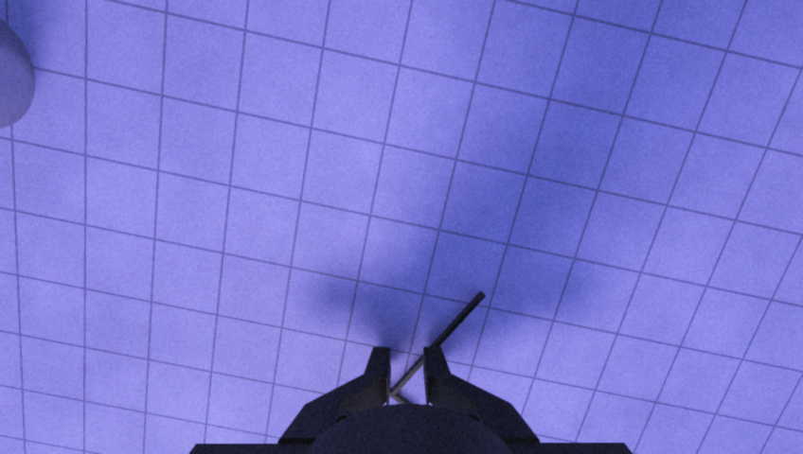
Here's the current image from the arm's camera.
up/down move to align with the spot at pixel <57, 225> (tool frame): 2.4 inches up
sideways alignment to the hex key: 0.5 inches right
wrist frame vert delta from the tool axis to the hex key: 0.3 inches up
